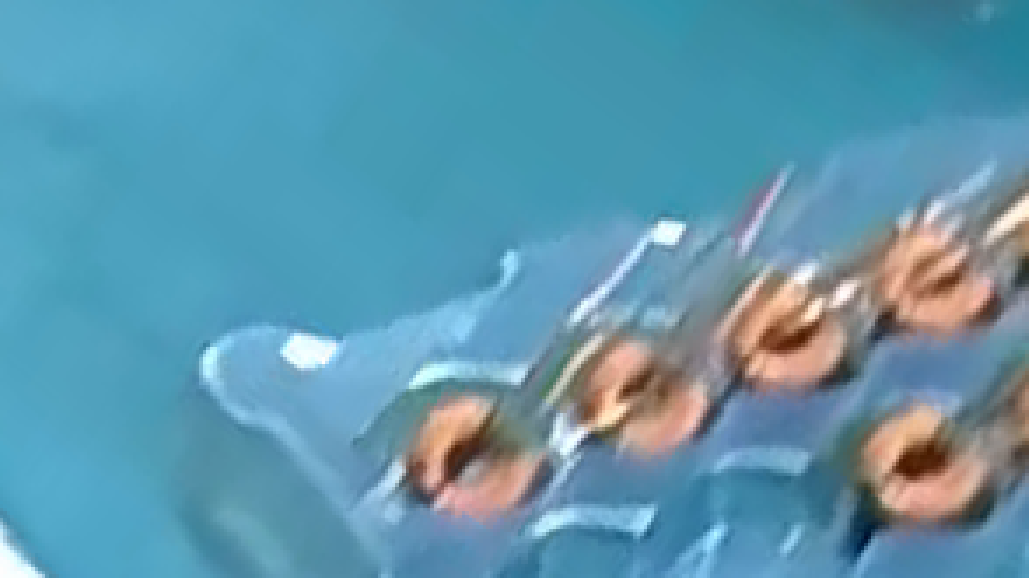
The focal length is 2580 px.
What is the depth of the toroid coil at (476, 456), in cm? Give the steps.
Edges: (399, 462), (552, 462)
Actual span ~ 2.4 cm
Apparent span = 552 - 399 = 153 px
Depth = focal length * actual span / apparent span = 2580 * 2.4 / 153 = 40.5 cm
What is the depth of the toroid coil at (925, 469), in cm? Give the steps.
Edges: (850, 475), (999, 475)
Actual span ~ 2.4 cm
Apparent span = 999 - 850 = 149 px
Depth = focal length * actual span / apparent span = 2580 * 2.4 / 149 = 41.6 cm
